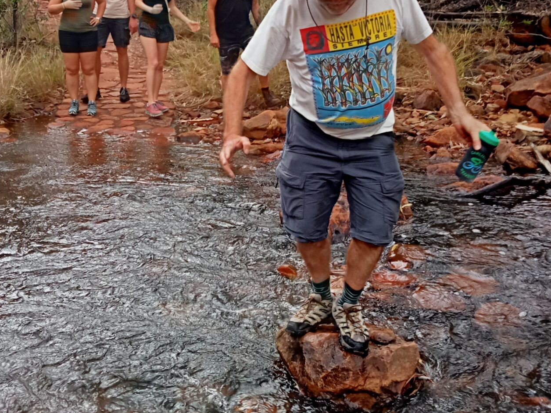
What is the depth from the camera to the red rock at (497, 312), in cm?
407.0
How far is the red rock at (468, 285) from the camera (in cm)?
448.4
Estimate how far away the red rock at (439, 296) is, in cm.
427.3
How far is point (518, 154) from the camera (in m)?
6.543
